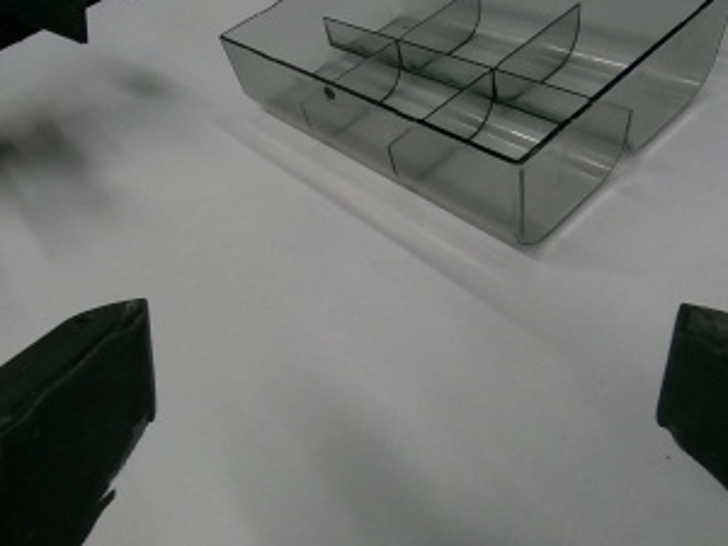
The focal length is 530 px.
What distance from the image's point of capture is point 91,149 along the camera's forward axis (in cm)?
31.5

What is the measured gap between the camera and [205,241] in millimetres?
234

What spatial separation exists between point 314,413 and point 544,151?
4.21 inches

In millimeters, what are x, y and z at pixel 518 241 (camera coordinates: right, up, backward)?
(54, 11, -186)

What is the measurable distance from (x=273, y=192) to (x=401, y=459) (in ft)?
0.465

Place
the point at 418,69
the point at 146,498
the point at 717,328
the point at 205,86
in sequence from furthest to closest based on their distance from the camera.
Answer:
the point at 205,86 → the point at 418,69 → the point at 146,498 → the point at 717,328

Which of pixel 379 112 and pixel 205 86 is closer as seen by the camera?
pixel 379 112

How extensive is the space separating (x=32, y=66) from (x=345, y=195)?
36.0cm

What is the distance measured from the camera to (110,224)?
26.1cm

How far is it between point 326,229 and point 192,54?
22.6 cm

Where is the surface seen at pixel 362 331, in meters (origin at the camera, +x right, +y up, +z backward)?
(-0.001, -0.020, -0.184)

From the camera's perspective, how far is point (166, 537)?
153 millimetres

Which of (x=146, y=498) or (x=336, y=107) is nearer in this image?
(x=146, y=498)

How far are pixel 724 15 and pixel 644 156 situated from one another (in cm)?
5.5

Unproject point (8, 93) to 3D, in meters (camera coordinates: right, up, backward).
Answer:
(-0.276, 0.140, -0.401)

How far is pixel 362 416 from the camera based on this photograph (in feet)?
0.536

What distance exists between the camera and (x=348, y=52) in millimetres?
304

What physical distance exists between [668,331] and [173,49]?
0.370 meters

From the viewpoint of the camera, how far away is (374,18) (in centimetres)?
31.5

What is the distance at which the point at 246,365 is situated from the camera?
0.610 ft

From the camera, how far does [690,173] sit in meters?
0.196

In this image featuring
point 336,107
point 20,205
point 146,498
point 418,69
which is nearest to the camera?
point 146,498

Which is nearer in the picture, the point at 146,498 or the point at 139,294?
the point at 146,498
